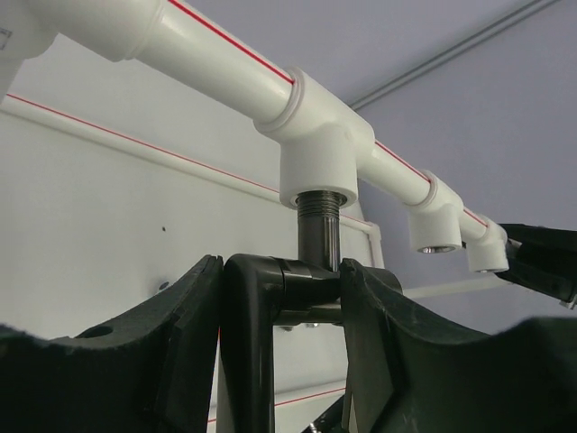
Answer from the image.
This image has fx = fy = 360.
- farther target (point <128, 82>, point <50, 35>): Point <128, 82>.
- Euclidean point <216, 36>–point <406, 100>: 951 millimeters.
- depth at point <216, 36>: 133 millimeters.
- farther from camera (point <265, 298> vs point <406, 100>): Point <406, 100>.
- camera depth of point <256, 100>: 151 millimeters.
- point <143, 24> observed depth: 118 millimeters.
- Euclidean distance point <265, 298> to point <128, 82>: 550 millimeters.
